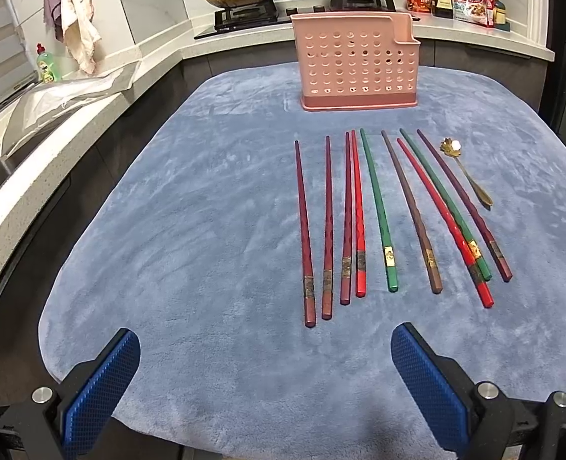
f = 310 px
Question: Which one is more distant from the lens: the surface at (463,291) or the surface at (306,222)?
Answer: The surface at (306,222).

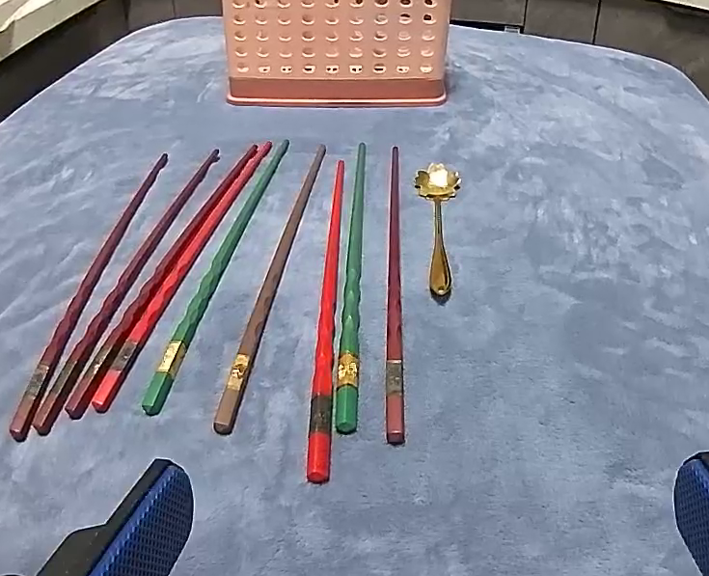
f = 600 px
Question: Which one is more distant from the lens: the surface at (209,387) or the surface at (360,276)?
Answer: The surface at (360,276).

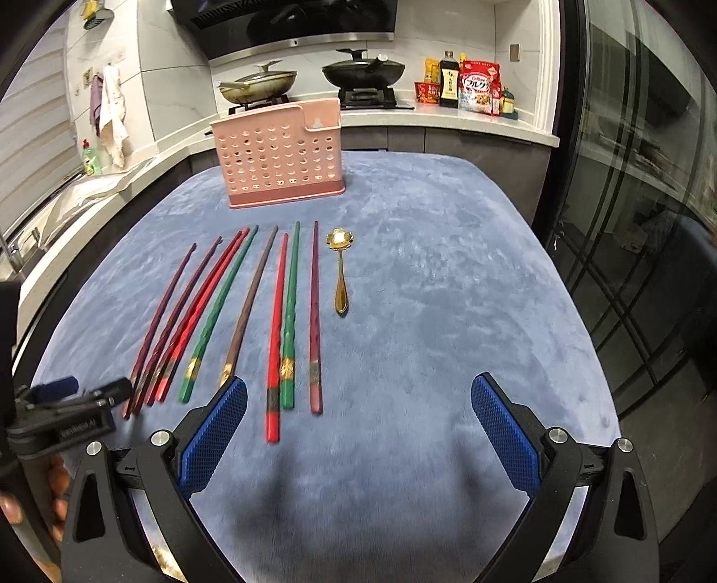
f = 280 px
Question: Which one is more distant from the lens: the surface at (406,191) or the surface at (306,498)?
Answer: The surface at (406,191).

